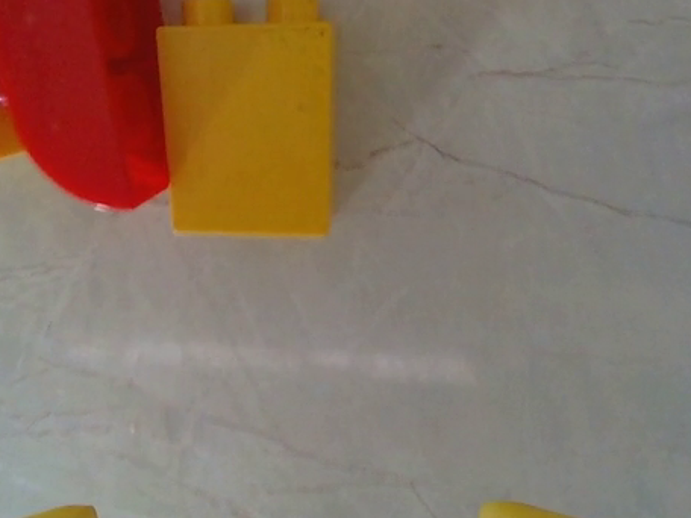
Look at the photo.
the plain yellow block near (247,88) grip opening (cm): 3
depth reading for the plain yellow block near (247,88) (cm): 11
